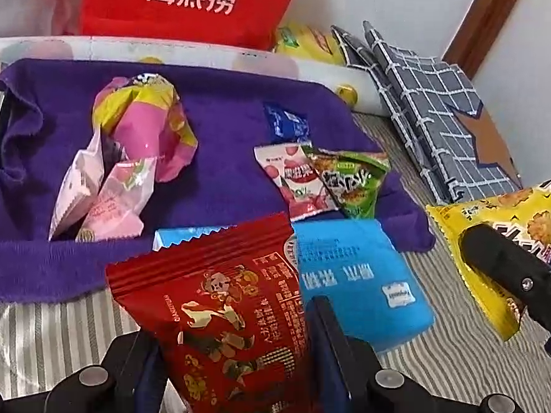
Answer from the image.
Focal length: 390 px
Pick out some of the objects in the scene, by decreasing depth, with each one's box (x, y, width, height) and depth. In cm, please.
blue checkered cloth: [333, 22, 188, 182], 50.5 cm
blue snack package: [263, 102, 47, 41], 37.0 cm
pink snack bag: [254, 144, 82, 77], 31.2 cm
green snack packet: [302, 146, 88, 73], 29.2 cm
pink yellow snack bag: [92, 74, 106, 108], 24.7 cm
pink candy packet: [76, 157, 81, 85], 22.1 cm
blue snack package: [294, 219, 140, 134], 20.3 cm
pink candy packet: [49, 126, 56, 115], 20.1 cm
blue snack package: [152, 226, 75, 25], 19.2 cm

